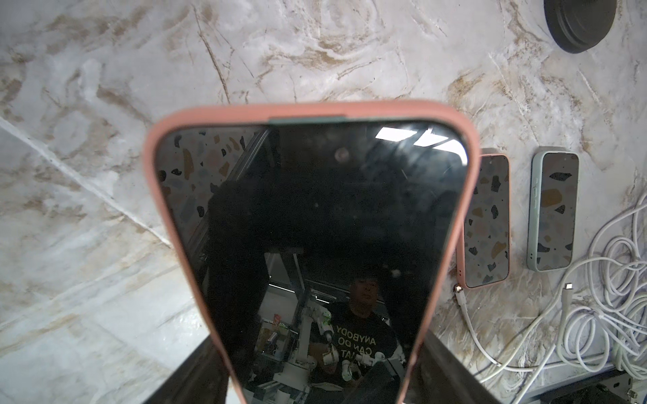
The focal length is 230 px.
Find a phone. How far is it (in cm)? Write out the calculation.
Pixel: (556, 164)
Opposite edges: (549, 269), (556, 150)
Size in pixels = √((556 - 549)² + (269 - 150)²) = 119 px
Physical size ≈ 14.9 cm
Distance from the camera = focal length × physical size / size in pixels = 230 × 14.9 / 119 = 28.8 cm
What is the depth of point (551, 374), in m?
0.335
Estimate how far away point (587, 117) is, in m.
0.323
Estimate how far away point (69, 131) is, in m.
0.171
